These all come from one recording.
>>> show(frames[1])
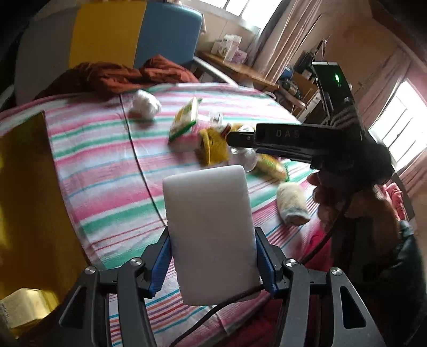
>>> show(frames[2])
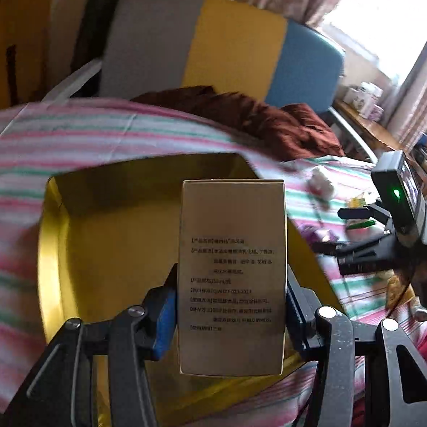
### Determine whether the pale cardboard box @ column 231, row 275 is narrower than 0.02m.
No

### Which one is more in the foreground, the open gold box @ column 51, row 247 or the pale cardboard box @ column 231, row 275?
pale cardboard box

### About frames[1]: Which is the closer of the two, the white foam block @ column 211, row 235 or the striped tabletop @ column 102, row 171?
white foam block

